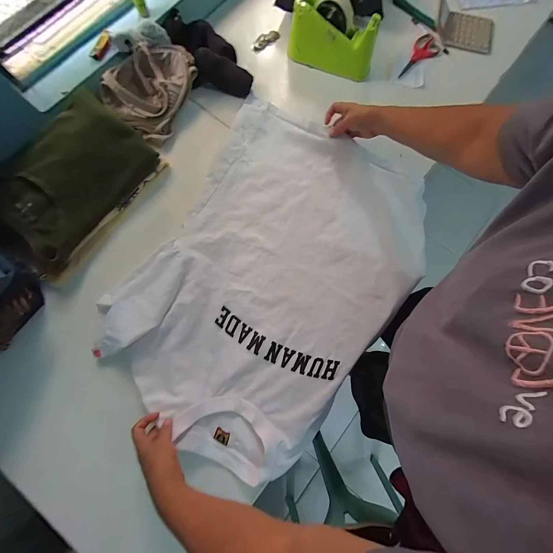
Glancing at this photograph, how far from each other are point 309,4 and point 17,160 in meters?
0.66

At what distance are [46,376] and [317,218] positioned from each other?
61.8cm

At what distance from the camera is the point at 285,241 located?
0.53 meters

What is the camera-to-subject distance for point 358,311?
1.637 ft

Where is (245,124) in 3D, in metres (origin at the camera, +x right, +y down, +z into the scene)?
(-0.071, -0.349, 0.559)

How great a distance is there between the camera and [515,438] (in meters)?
0.15

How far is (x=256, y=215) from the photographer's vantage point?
0.54 meters

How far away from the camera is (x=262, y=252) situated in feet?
1.72

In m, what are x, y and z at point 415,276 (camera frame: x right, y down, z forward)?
(0.291, 0.000, 0.513)

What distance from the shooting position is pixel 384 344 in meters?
0.74

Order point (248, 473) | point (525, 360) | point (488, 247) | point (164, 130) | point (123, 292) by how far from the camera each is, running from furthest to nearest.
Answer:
point (164, 130) > point (123, 292) > point (248, 473) > point (488, 247) > point (525, 360)

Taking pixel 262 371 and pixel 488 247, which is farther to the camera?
pixel 262 371

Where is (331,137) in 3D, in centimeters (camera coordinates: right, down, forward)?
(12.4, -31.1, 54.7)

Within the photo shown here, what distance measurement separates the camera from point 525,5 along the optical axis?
655 millimetres

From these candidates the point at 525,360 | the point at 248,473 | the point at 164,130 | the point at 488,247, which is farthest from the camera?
the point at 164,130

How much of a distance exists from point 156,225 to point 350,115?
45.7 centimetres

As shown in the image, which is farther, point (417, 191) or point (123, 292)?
point (417, 191)

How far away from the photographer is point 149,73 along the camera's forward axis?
531 millimetres

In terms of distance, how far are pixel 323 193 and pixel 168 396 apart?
20.35 inches

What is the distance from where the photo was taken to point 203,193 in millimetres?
539

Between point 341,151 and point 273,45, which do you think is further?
point 273,45

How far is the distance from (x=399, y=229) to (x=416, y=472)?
451mm

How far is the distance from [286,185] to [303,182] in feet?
0.14
